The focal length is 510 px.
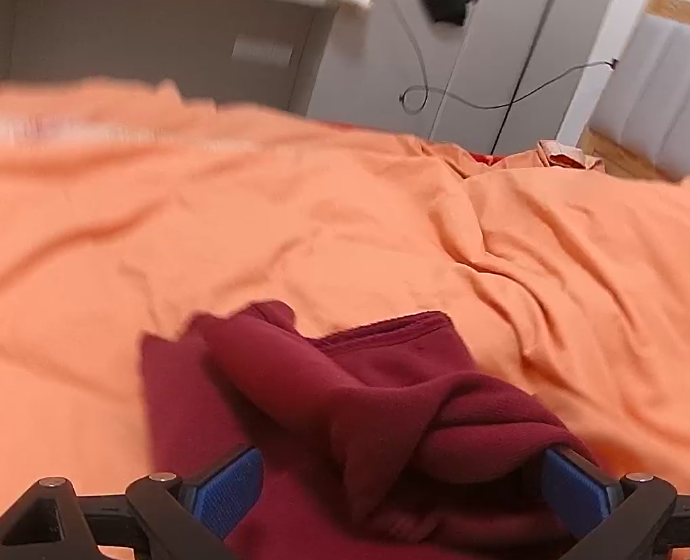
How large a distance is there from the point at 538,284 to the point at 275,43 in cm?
197.9

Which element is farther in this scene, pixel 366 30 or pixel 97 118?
pixel 366 30

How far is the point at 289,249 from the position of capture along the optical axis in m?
0.450

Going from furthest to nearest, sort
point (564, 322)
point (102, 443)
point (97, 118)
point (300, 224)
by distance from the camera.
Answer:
point (97, 118)
point (300, 224)
point (564, 322)
point (102, 443)

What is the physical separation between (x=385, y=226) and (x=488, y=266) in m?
0.120

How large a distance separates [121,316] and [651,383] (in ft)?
1.418

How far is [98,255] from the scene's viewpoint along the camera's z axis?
14.56 inches

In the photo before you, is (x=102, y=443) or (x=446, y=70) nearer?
(x=102, y=443)

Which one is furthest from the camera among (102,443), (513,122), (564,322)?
(513,122)

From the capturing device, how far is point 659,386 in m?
0.381

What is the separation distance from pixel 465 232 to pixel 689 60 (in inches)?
42.79

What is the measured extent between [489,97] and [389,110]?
0.404 m

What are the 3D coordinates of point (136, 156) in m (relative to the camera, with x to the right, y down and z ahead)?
(-0.240, -0.143, 0.535)

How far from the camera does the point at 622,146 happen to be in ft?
4.146

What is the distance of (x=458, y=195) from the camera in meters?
0.581

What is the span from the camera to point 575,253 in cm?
51.9

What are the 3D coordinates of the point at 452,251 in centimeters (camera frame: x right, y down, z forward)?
(11.2, -3.0, 52.9)

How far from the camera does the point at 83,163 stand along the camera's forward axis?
49.1 centimetres

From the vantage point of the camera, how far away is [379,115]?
178.4cm

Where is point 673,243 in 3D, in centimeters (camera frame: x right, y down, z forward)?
(37.4, -5.0, 49.7)

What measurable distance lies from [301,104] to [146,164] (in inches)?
57.09

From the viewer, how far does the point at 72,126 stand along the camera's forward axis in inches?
27.13

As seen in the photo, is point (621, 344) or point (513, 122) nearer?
point (621, 344)
